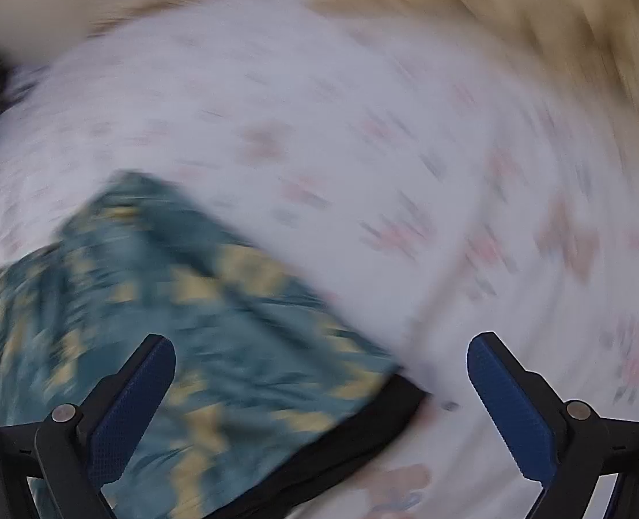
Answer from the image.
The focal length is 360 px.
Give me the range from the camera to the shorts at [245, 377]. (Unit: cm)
23.3 cm

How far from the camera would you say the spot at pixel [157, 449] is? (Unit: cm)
22.5 cm

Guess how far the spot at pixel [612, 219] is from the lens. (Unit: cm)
20.8 cm

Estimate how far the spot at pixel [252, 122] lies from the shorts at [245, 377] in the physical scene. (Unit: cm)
26.9 cm

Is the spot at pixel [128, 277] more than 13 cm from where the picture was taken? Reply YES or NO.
YES

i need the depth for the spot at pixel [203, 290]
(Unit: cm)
26.4 cm

